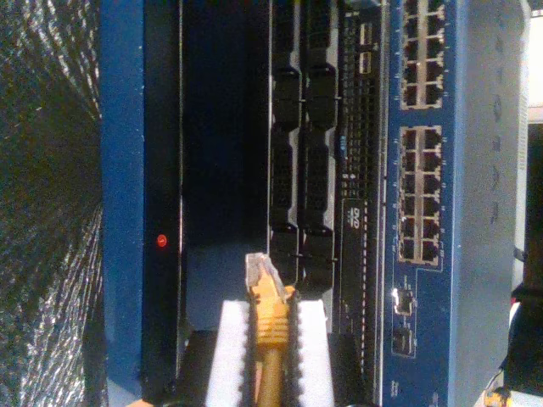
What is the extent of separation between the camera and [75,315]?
35.0 centimetres

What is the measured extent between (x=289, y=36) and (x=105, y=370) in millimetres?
273

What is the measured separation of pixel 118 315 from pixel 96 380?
0.280 feet

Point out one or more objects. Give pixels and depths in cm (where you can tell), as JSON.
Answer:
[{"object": "cable", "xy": [269, 339]}, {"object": "blue network switch", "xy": [421, 195], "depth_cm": 33.3}]

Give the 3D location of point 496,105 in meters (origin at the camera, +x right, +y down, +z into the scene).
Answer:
(0.175, -0.077, 0.416)

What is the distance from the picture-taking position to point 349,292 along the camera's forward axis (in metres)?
0.349

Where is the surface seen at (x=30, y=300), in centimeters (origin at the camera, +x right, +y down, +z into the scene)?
(-15.4, 6.1, 32.4)

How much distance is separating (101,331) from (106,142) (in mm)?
148

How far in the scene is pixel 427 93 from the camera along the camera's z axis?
1.080 feet

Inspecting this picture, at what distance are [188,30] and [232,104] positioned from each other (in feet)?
0.272

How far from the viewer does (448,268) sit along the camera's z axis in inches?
12.87

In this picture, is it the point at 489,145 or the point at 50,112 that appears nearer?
the point at 50,112

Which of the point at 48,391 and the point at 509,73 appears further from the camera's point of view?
the point at 509,73

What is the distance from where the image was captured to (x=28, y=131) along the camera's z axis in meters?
0.324

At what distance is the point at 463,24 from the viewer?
324 mm

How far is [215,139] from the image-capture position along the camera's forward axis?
482mm

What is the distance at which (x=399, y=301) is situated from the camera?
0.343 meters

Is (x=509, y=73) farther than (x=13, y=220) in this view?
Yes
